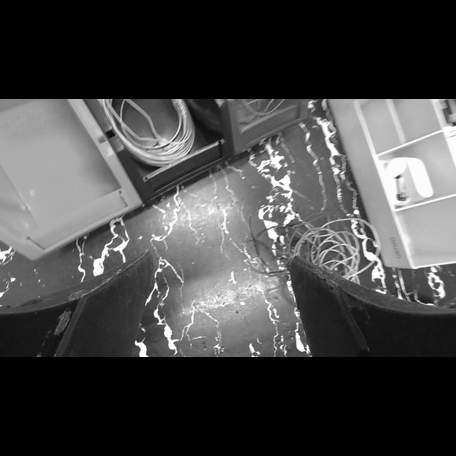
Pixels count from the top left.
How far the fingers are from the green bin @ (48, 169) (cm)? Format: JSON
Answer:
{"result_cm": 24.3}
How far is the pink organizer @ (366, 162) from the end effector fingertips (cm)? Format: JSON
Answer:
{"result_cm": 29.6}
